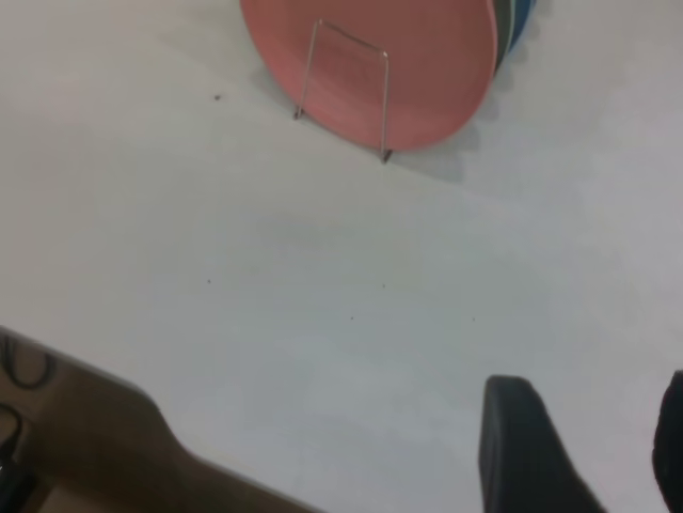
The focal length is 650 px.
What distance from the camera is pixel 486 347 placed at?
45.8cm

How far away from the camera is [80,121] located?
20.62 inches

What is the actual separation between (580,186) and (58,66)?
44.3cm

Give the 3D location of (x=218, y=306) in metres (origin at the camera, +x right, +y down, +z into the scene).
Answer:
(-0.083, 0.031, 0.457)

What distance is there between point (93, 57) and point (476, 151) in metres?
0.333

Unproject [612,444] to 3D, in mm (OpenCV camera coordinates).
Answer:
(182, 120, 432)

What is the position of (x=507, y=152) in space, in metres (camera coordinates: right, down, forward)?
(0.143, -0.091, 0.543)

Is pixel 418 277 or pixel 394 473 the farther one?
pixel 418 277

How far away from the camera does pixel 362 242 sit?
19.33 inches

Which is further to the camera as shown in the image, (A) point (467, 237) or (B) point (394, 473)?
(A) point (467, 237)

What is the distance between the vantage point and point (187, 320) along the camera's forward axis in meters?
0.451

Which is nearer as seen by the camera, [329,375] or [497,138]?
[329,375]

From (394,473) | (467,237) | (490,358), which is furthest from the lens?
(467,237)

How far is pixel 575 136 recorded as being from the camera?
1.824 ft

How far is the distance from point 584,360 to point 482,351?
7.2 centimetres

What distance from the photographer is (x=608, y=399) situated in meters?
0.447

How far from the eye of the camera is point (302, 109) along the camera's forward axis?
1.757 feet

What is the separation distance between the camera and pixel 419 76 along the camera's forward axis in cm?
46.3

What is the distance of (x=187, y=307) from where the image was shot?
45.5 cm

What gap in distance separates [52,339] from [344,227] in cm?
21.8

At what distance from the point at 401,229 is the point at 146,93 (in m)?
0.241

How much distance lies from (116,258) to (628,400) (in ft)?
1.216

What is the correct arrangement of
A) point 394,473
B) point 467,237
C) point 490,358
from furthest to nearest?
point 467,237 > point 490,358 > point 394,473
